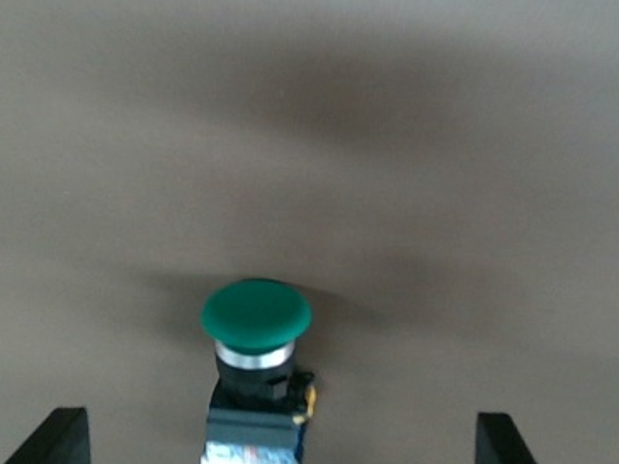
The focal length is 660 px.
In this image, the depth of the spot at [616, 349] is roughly 25.0 cm.
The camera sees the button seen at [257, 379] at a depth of 23.6 cm.
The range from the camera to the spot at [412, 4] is 21.3 cm.
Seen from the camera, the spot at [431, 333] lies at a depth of 25.6 cm.
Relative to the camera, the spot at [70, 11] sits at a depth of 22.6 cm.
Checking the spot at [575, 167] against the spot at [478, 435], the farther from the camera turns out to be the spot at [575, 167].
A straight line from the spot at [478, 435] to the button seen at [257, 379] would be 10.7 cm long.
